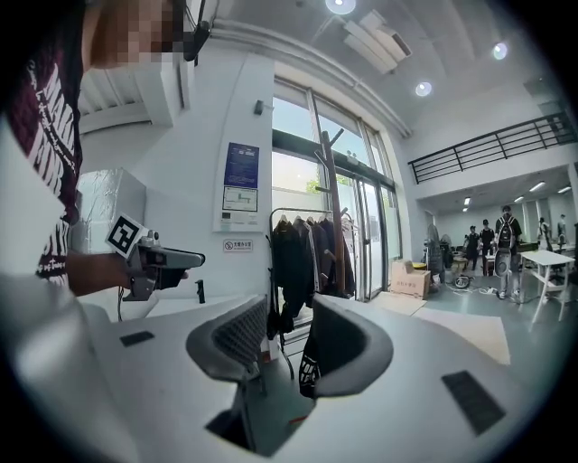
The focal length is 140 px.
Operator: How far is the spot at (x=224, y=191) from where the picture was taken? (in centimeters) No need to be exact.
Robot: 107cm
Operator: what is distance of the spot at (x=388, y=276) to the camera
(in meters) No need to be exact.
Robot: 2.55m
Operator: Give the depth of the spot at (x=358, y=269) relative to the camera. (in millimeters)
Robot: 2169mm
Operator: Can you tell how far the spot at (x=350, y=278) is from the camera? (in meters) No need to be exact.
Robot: 1.10m
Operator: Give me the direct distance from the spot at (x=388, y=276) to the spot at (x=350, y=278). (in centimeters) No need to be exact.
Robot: 230cm
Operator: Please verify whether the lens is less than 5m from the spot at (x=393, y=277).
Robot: yes
